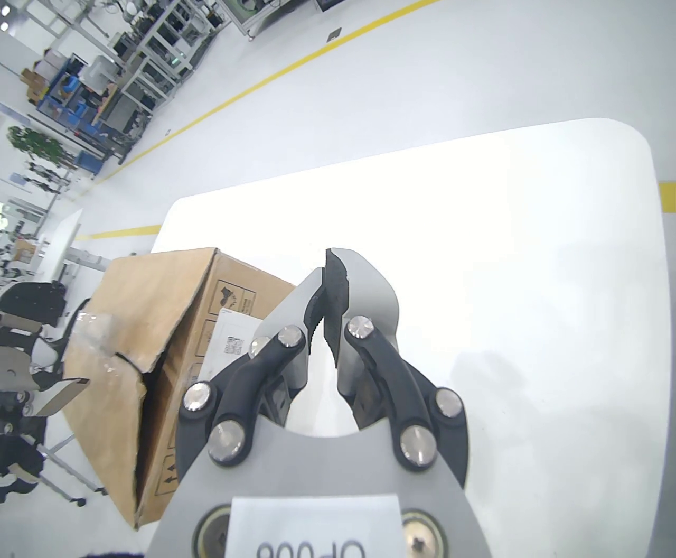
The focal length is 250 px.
(1) Give me the range from the camera to the box at (142, 312).
Solution: 0.9ft from the camera.
(2) Give me the range from the camera to the spot at pixel (119, 31).
Solution: 12.6ft from the camera.
(3) Give me the range from the camera to the spot at pixel (334, 114).
Solution: 4.9ft from the camera.
(4) Give me the range from the camera to the spot at pixel (526, 138).
Solution: 0.9ft from the camera.
(5) Give me the range from the camera to the spot at pixel (254, 24).
Solution: 8.5ft from the camera.
(6) Give me the range from the camera to the spot at pixel (215, 174).
Solution: 6.9ft from the camera.
(7) Along the viewing direction, how far away is the spot at pixel (411, 118)?
Solution: The camera is 3.8ft from the spot at pixel (411, 118).
